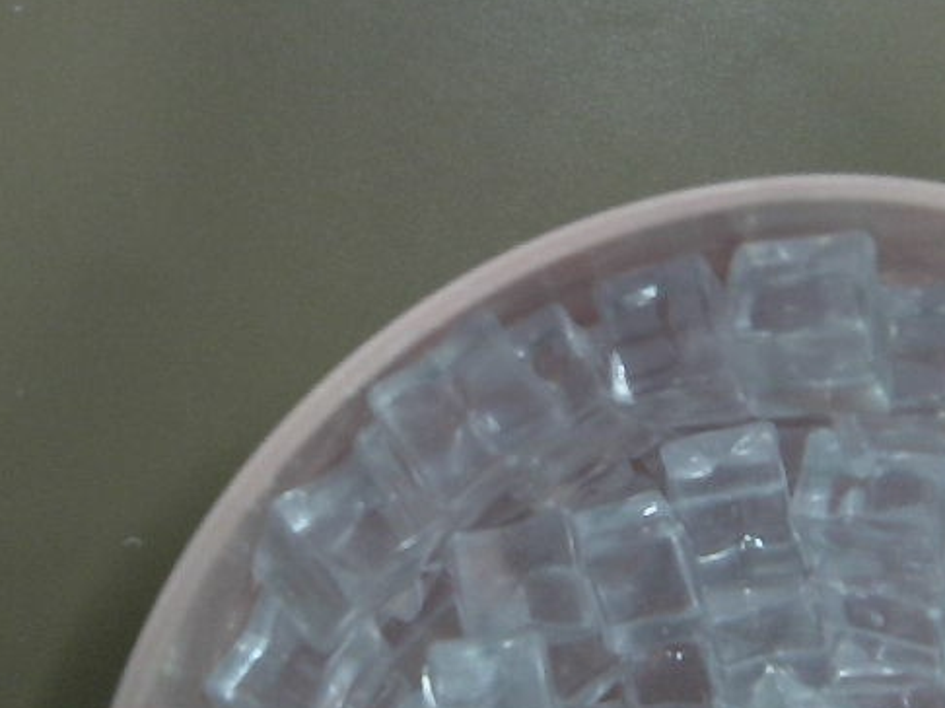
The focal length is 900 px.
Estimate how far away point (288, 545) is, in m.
0.14
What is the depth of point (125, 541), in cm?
20.8
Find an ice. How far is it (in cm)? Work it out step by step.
Pixel: (809, 331)
Endpoints: (730, 331), (885, 319)
Size in the image = √((885 − 730)² + (331 − 319)²) = 155 px
Actual size ≈ 2.4 cm
Distance from the camera = focal length × actual size ÷ size in the image = 900 × 2.4 ÷ 155 = 13.9 cm
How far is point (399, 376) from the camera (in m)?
0.14
